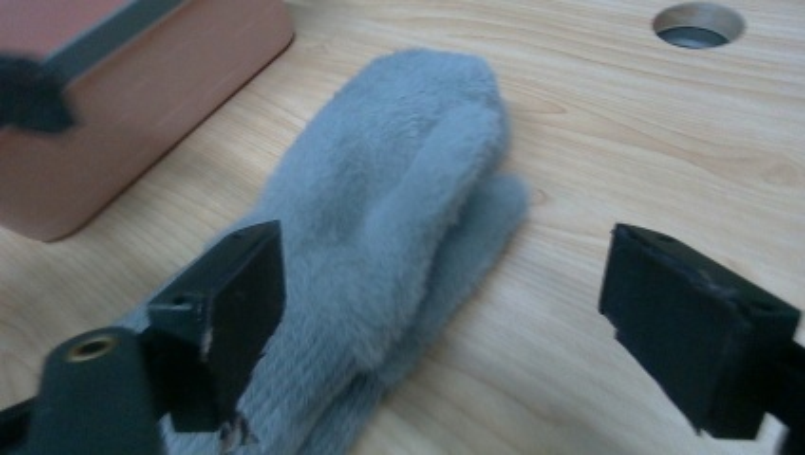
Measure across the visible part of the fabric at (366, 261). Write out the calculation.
Physical size: about 10.2 cm
Edge pixels: (267, 184), (443, 321)
Apparent size = sqrt((443 - 267)^2 + (321 - 184)^2) = 223 px
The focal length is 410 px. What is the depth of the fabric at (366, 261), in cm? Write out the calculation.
Depth = focal length * physical size / apparent size = 410 * 10.2 / 223 = 18.8 cm
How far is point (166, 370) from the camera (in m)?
0.066
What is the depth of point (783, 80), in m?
0.224
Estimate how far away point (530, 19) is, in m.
0.299
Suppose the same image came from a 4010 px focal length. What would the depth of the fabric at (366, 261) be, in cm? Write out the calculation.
Depth = focal length * physical size / apparent size = 4010 * 10.2 / 223 = 183.4 cm
